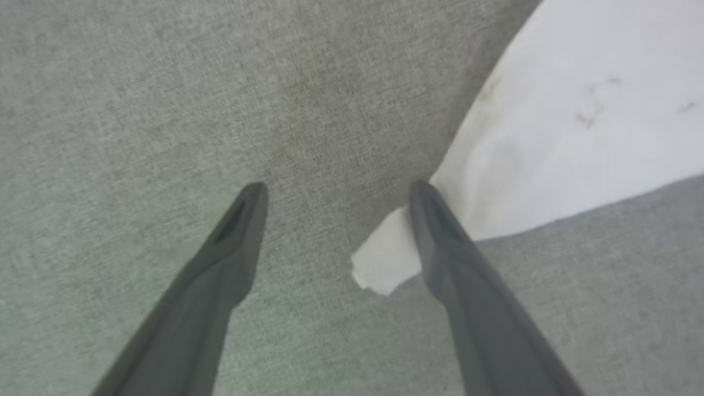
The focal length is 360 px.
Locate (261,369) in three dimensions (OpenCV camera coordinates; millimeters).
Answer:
(-31, 59, 128)

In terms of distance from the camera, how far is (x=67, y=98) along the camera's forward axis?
0.116 meters

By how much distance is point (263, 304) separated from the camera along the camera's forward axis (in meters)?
0.123

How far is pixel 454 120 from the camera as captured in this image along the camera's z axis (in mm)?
109

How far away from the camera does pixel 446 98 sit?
10.8 cm

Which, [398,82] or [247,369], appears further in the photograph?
[247,369]

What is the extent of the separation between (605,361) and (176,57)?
175 mm

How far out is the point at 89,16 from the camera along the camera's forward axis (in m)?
0.111

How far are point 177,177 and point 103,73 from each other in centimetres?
4.2

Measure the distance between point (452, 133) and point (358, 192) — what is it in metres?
0.034

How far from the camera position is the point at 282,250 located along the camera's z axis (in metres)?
0.119

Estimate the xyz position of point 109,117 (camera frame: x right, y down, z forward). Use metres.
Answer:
(-0.081, -0.026, 0.115)

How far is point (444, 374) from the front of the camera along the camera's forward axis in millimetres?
126

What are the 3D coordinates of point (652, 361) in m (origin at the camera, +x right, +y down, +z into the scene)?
(0.103, 0.057, 0.124)

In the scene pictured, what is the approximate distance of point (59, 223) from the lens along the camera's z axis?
123 mm

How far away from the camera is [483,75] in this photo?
106 millimetres

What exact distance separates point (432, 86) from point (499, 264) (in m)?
0.060

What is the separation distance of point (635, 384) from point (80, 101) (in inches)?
8.41

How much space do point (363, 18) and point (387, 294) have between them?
0.087 meters

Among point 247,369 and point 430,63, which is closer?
point 430,63
